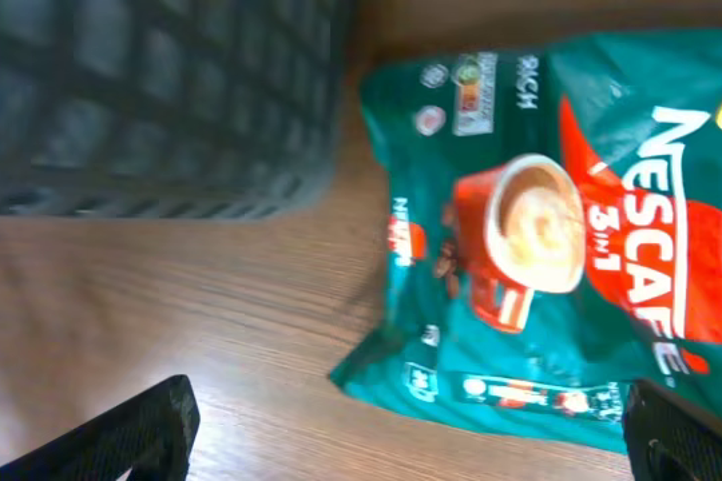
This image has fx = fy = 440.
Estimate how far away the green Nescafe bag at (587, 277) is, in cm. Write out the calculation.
Physical size ≈ 17.6 cm
Edge pixels: (587, 36), (587, 444)
Size in pixels = 444 - 36 = 408 px
Distance from the camera = focal length · physical size / size in pixels = 440 · 17.6 / 408 = 19.0 cm
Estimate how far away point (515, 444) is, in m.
0.27
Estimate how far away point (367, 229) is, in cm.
30.7
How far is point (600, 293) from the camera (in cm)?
19.1
